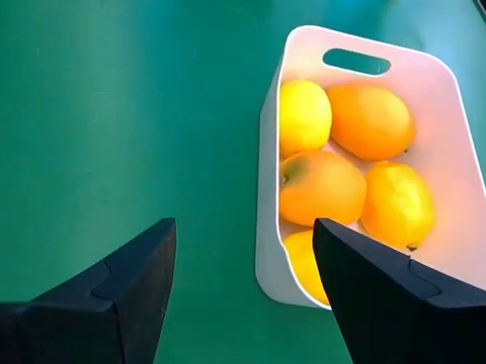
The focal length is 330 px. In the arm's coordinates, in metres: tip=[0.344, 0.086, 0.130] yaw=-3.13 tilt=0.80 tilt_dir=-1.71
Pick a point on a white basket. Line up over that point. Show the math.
White basket: at (472, 203)
Where the gripper would land: (208, 287)
Error right in the image ≈ 0.189 m
Error up in the image ≈ 0.059 m
Image right, in the arm's axes = (cos(yaw), sin(yaw)) = (cos(-3.13), sin(-3.13)) = (-1.000, -0.012)
Image up, in the arm's axes = (-sin(yaw), cos(yaw)) = (0.012, -1.000)
Move = error right · image right + error up · image up = 0.189 · (-1.000, -0.012) + 0.059 · (0.012, -1.000) = (-0.188, -0.061) m
New position = tip + move = (0.344, 0.086) + (-0.188, -0.061) = (0.156, 0.025) m
Distance to move = √((-0.188)² + (-0.061)²) = 0.198 m
Lined up to begin with (within 0.02 m)? 0.198 ≥ 0.02, so no
